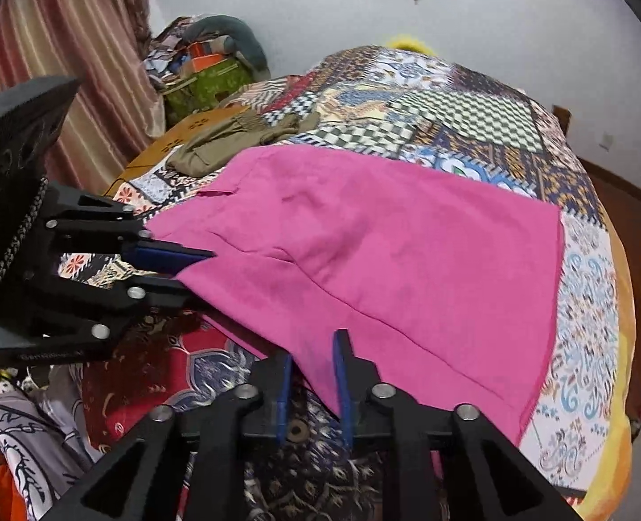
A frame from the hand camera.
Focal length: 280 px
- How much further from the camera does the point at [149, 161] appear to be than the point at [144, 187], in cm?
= 28.5
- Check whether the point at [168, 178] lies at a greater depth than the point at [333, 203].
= Yes.
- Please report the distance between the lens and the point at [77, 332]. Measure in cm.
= 7.7
